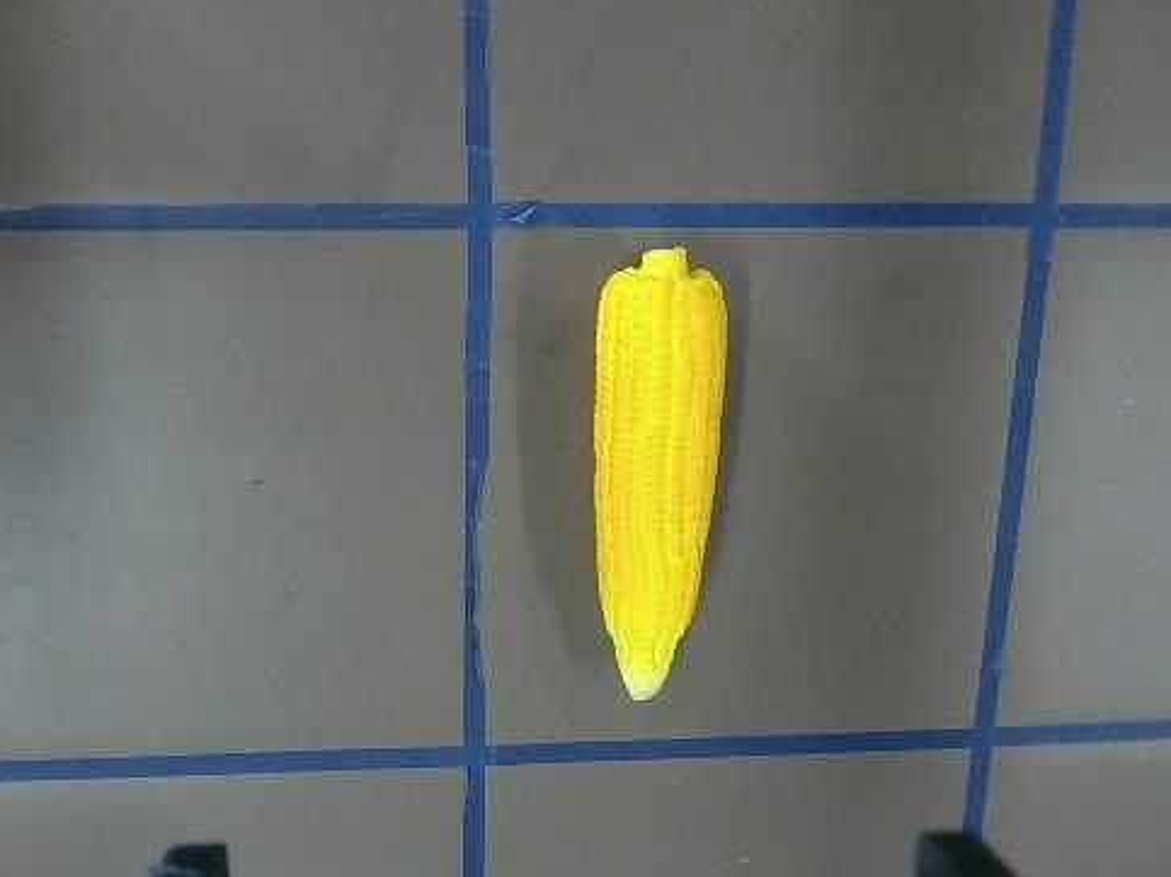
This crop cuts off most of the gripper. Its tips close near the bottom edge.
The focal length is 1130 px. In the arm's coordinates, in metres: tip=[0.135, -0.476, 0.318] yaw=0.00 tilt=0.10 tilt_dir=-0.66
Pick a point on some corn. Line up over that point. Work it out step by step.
Corn: pixel (663, 311)
Where the gripper would land: (458, 474)
Gap right in the picture ≈ 0.076 m
Gap up in the picture ≈ 0.067 m
Picture right, in the arm's axes = (cos(yaw), sin(yaw)) = (cos(0.00), sin(0.00)) = (1.000, 0.000)
Picture up, in the arm's axes = (-sin(yaw), cos(yaw)) = (0.000, 1.000)
Move = gap right × picture right + gap up × picture up = 0.076 × (1.000, 0.000) + 0.067 × (0.000, 1.000) = (0.076, 0.067) m
Target = tip + move = (0.135, -0.476) + (0.076, 0.067) = (0.211, -0.409) m
Length of the move = √(0.076² + 0.067²) = 0.101 m
Lined up already (within 0.02 m)? 0.101 ≥ 0.02, so no
